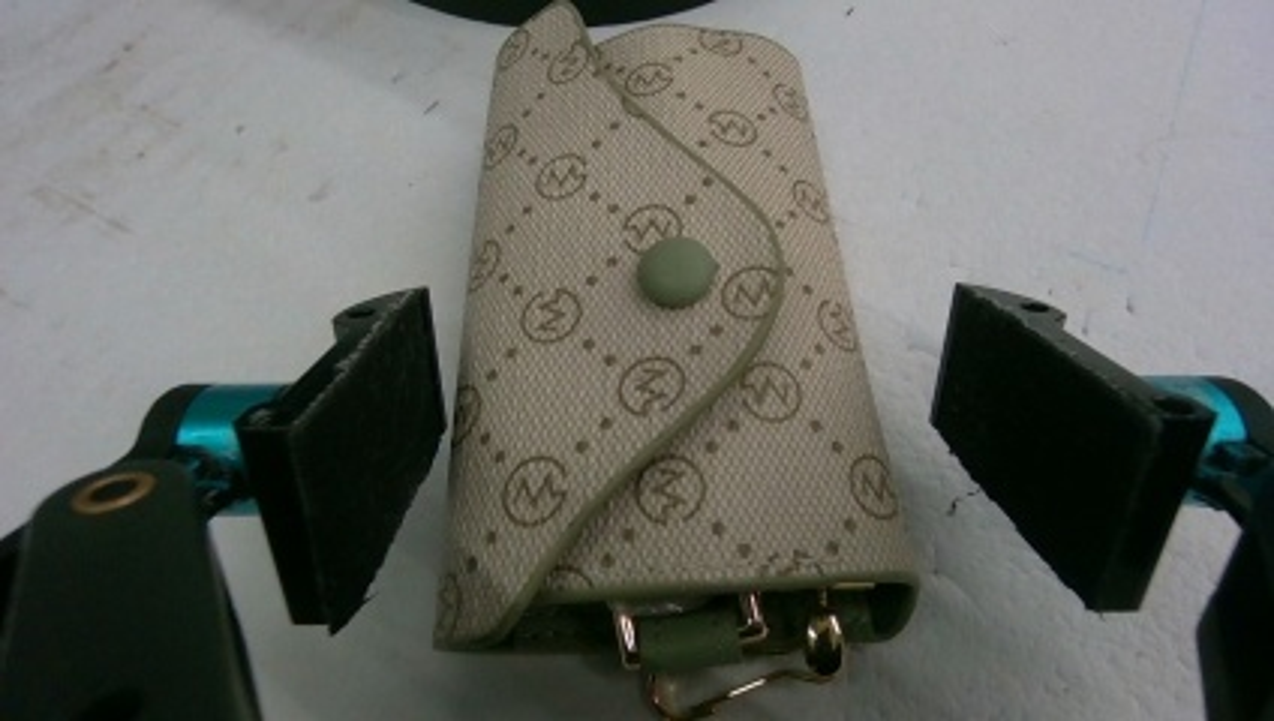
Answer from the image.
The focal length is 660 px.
open gripper how much for the snap button? Give it in mm. -> approx. 10 mm
How far off is the snap button from whoever took this picture? Give it in mm. -> approx. 84 mm
Report the depth value at the metal clips. Give it in mm. -> approx. 85 mm
